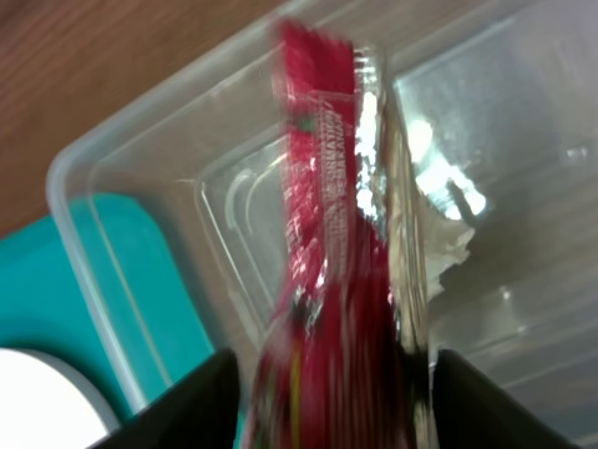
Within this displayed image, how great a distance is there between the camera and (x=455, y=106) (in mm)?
218

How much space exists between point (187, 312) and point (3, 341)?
16.7 cm

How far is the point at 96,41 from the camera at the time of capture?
293 mm

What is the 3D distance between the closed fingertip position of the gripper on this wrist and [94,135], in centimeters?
13.5

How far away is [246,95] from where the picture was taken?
0.606 ft

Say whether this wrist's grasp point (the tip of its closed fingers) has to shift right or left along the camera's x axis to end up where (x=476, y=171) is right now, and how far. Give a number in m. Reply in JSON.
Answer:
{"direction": "right", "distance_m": 0.091}

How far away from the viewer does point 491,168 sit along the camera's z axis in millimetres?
215

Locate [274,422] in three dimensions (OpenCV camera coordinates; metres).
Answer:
(-0.004, 0.038, 0.078)

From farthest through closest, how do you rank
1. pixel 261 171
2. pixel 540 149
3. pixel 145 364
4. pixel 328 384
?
pixel 261 171, pixel 540 149, pixel 145 364, pixel 328 384

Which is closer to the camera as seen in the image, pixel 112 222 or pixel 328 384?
pixel 328 384

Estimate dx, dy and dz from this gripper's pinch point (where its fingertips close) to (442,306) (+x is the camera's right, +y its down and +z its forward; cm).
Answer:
(7.6, 1.3, 13.4)

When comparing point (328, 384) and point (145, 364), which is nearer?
point (328, 384)

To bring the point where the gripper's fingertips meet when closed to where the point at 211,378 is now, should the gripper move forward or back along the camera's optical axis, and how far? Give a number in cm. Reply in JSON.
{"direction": "back", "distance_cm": 1.7}

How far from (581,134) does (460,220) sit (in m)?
0.08

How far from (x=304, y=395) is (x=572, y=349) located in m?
0.20

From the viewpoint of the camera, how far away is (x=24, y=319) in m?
0.33

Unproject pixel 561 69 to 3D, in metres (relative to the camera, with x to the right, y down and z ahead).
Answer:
(0.139, -0.082, 0.200)

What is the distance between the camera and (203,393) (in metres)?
0.07

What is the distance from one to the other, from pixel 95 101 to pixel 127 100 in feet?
0.09

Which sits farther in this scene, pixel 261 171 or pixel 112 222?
pixel 112 222

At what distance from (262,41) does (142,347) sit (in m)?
0.14

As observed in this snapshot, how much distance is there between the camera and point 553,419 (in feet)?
0.70

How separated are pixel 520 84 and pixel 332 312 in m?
0.19

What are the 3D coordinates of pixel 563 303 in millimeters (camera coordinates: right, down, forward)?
(145, 43, 209)

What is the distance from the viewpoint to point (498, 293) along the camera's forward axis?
21.9 cm

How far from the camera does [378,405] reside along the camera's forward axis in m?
0.08

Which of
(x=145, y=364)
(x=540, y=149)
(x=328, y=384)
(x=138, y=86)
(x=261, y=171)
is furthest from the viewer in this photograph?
(x=138, y=86)
